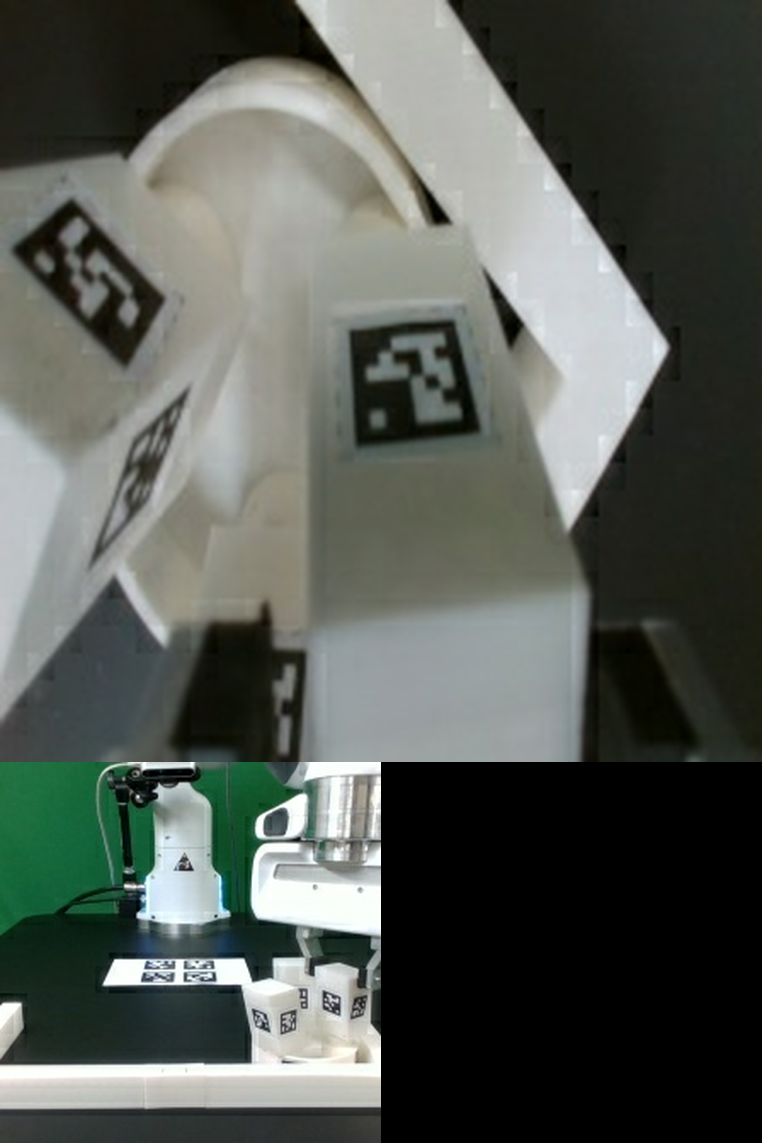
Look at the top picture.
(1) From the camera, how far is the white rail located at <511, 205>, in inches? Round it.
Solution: It's 5 inches away.
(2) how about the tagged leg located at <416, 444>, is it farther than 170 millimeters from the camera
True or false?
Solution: False.
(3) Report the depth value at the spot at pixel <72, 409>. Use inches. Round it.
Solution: 3 inches from the camera.
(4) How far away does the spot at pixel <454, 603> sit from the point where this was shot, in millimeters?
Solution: That's 65 millimeters.
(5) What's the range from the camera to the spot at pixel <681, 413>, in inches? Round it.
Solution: 7 inches.
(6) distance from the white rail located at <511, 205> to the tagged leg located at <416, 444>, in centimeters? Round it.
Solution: roughly 6 centimeters
